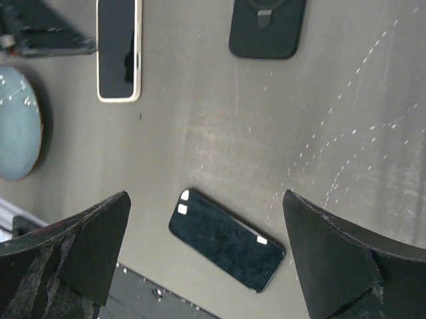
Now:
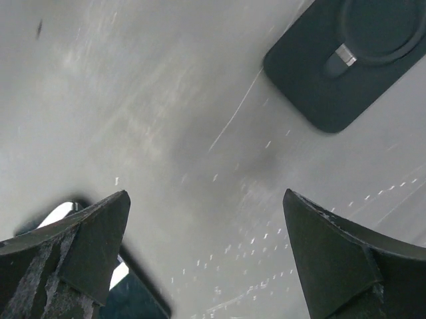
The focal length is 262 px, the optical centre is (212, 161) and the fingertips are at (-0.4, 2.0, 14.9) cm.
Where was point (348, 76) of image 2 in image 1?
[273, 20]
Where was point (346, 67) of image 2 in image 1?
[269, 17]
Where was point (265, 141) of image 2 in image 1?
[263, 87]
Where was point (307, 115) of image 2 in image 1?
[273, 57]
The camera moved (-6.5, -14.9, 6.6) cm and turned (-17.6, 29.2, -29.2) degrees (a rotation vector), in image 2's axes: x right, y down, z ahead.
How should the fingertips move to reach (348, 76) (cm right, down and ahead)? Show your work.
Same point in image 1: (273, 20)
Lens distortion: small
Corrected for the turn = (273, 20) rotated by (17.6, -29.2, 29.2) degrees = (235, -66)
Disparity in y = -66 - 76 = -142 px
Pixels from centre = -66 - 161 = -227 px
Depth = (focal length * move down - pixels from centre * move ahead) / disparity = (262 * (-14.9) - (-227) * 6.6) / (-142) = (-3903.8 - (-1498.2)) / (-142) = -2405.6 / (-142) = 16.9 cm
Right of the camera ~ 8.9 cm
Down from the camera ~ -5.6 cm
From the fingertips = (right, down, depth) - fingertips = (8.9, -5.6, 16.9) - (-0.4, 2.0, 14.9) = (9.3, -7.6, 2.0) cm
Between the fingers? no
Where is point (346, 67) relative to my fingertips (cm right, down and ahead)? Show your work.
Same point in image 1: (269, 17)
Lens distortion: small
Corrected for the turn = (269, 17) rotated by (17.6, -29.2, 29.2) degrees = (234, -74)
Disparity in y = -74 - 67 = -141 px
Pixels from centre = -74 - 161 = -235 px
Depth = (focal length * move down - pixels from centre * move ahead) / disparity = (262 * (-14.9) - (-235) * 6.6) / (-141) = (-3903.8 - (-1551)) / (-141) = -2352.8 / (-141) = 16.7 cm
Right of the camera = (x - centre x) * depth / focal length = (346 - 212) * 16.7 / 262 = 8.5 cm
Down from the camera = (y - centre y) * depth / focal length = (67 - 161) * 16.7 / 262 = -6.0 cm
From the fingertips = (right, down, depth) - fingertips = (8.5, -6.0, 16.7) - (-0.4, 2.0, 14.9) = (8.9, -8.0, 1.8) cm
Between the fingers? no
